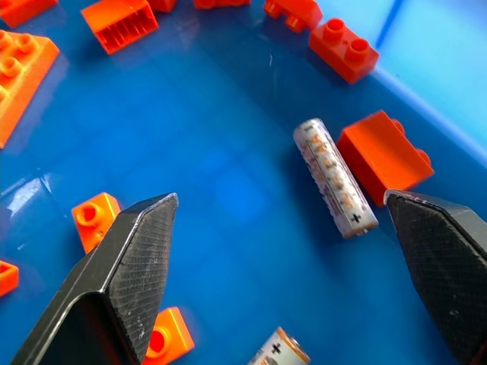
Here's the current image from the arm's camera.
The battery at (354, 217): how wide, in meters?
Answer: About 0.013 meters, judging by the image.
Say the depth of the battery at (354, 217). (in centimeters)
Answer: I'd say 11.2 centimeters.
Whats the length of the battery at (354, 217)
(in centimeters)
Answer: Looks like 5.0 centimeters.
